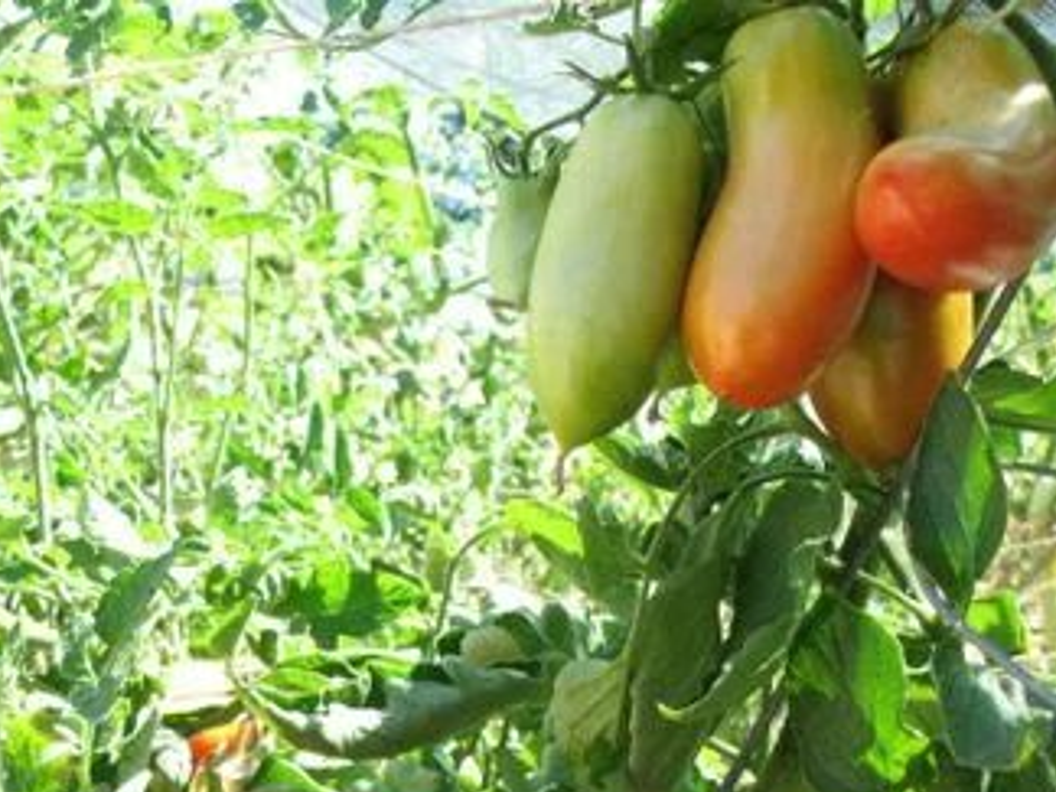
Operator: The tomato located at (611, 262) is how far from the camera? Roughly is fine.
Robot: 110 centimetres
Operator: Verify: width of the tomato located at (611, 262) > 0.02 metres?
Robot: Yes
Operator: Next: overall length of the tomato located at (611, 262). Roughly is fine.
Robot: 9 centimetres
